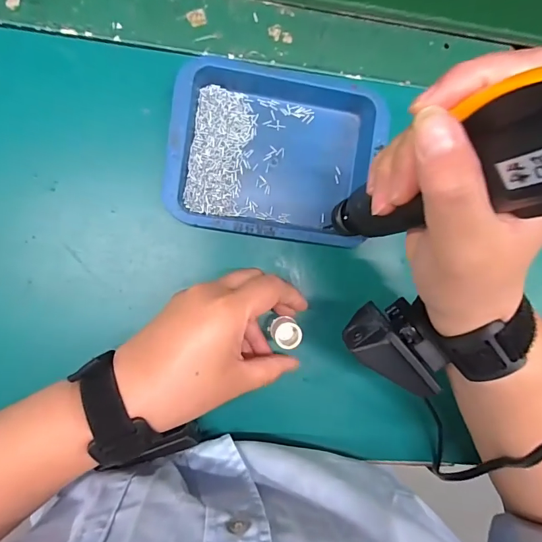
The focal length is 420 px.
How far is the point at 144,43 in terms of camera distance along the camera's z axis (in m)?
0.308

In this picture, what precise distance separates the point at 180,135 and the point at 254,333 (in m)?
0.151

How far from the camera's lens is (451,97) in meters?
0.151

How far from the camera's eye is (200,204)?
307mm

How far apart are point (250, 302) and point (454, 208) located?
14.3cm

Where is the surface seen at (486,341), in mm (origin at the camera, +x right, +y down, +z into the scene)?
(106, 34, 204)

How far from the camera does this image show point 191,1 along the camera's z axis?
31.4 cm

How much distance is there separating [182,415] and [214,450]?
58 mm

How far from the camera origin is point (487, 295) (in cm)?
17.8

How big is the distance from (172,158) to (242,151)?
0.055 metres

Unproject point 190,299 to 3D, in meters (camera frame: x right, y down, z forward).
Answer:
(-0.051, 0.018, 0.263)

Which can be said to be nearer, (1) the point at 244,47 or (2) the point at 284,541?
(2) the point at 284,541

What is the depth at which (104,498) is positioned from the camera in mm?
241

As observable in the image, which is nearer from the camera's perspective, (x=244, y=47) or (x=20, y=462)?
(x=20, y=462)

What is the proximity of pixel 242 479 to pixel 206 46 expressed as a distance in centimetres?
31.0

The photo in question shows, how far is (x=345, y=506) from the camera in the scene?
240mm

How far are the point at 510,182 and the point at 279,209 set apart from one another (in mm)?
200

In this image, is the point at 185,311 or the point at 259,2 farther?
the point at 259,2

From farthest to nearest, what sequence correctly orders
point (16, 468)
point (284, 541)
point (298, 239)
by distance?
point (298, 239) > point (16, 468) > point (284, 541)

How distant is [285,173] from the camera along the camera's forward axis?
323 millimetres

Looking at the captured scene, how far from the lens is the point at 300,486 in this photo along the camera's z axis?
0.856 ft

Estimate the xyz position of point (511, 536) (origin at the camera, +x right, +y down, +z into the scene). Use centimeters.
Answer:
(15.7, 17.3, 27.2)

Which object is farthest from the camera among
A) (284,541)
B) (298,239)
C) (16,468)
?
(298,239)
